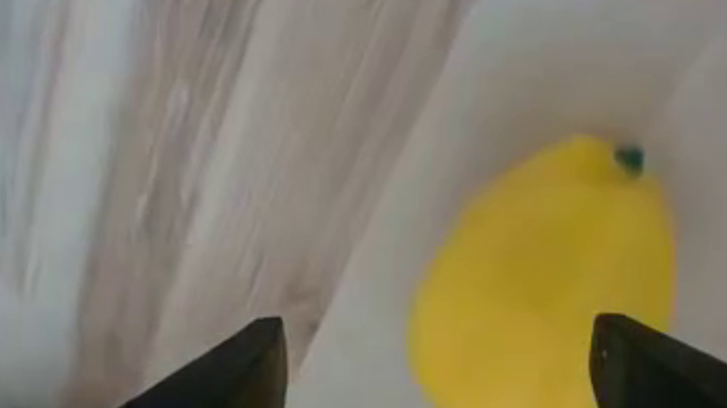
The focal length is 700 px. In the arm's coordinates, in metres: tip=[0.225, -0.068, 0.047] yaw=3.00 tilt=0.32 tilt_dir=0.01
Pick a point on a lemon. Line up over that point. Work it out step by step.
Lemon: at (542, 292)
Where the gripper would land: (491, 228)
Error right in the image ≈ 0.013 m
Error up in the image ≈ -0.010 m
Image right, in the arm's axes = (cos(yaw), sin(yaw)) = (cos(3.00), sin(3.00)) = (-0.990, 0.141)
Image up, in the arm's axes = (-sin(yaw), cos(yaw)) = (-0.141, -0.990)
Move = error right × image right + error up × image up = 0.013 × (-0.990, 0.141) + (-0.010) × (-0.141, -0.990) = (-0.011, 0.012) m
Goal = tip + move = (0.225, -0.068) + (-0.011, 0.012) = (0.214, -0.056) m
Distance to move = √((-0.011)² + 0.012²) = 0.016 m
Lined up before the move (within 0.02 m)? 0.016 < 0.02, so yes
